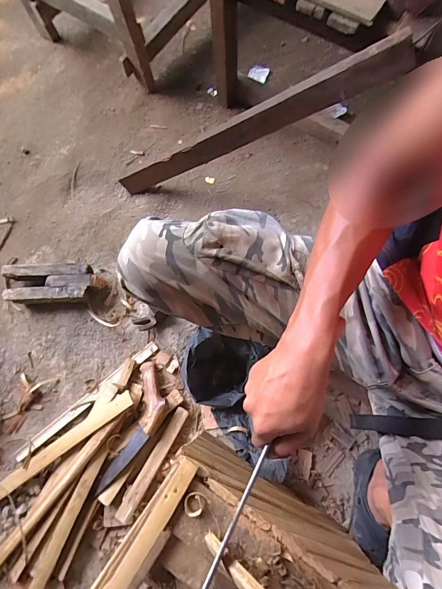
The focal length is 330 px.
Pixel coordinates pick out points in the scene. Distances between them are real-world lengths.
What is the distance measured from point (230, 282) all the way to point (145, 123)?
2.624ft

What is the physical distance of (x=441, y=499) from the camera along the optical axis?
0.387m

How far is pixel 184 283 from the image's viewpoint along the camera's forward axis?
0.437 m

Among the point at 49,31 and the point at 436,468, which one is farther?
the point at 49,31

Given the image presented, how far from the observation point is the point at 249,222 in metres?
0.484

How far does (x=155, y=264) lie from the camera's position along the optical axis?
0.428m

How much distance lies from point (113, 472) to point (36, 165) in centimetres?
86.0

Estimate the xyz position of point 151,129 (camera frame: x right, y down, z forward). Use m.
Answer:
(-0.209, -0.498, 1.001)

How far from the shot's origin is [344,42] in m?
0.636

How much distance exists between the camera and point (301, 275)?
0.440 m

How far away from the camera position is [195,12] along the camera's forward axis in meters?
1.083

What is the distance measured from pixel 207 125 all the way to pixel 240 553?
3.365 ft

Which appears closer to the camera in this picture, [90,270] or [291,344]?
[291,344]

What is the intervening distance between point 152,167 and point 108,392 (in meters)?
0.563

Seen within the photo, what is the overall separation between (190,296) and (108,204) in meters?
0.626

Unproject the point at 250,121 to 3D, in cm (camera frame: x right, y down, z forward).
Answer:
(6.3, -37.3, 71.5)

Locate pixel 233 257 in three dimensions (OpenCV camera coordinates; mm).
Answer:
(16, -48, 431)

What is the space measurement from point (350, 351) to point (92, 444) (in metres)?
0.565

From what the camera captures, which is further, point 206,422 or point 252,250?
point 206,422

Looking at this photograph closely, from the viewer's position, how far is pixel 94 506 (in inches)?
27.34

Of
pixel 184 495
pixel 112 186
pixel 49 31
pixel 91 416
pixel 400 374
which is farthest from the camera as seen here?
pixel 49 31

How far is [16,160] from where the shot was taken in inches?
38.94

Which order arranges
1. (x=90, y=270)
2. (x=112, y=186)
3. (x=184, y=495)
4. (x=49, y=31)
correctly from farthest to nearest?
(x=49, y=31) > (x=112, y=186) > (x=90, y=270) > (x=184, y=495)
